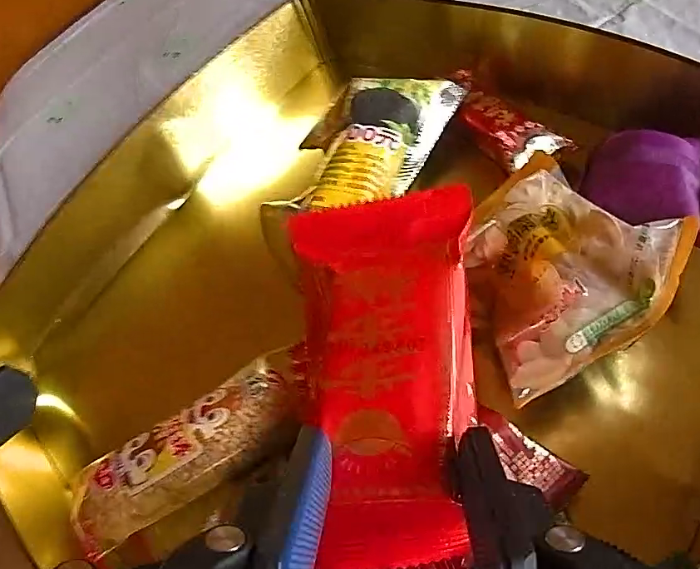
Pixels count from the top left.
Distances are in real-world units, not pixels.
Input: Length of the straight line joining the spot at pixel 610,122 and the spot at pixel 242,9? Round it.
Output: 0.31 meters
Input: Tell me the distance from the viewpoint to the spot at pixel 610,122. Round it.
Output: 0.20 meters
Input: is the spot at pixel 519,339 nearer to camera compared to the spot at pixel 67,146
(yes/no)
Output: yes
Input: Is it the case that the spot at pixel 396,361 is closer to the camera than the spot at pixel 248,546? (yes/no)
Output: no
